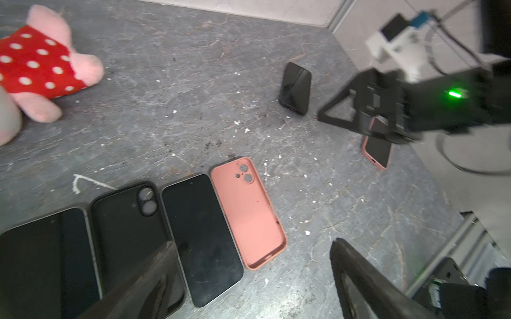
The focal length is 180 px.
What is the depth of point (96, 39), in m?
0.324
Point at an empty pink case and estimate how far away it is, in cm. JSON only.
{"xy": [247, 213], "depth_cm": 28.1}
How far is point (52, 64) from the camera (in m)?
0.225
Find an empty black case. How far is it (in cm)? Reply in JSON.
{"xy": [129, 226], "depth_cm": 22.3}
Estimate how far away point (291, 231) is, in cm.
29.3
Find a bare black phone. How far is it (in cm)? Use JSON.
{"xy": [200, 237], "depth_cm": 24.4}
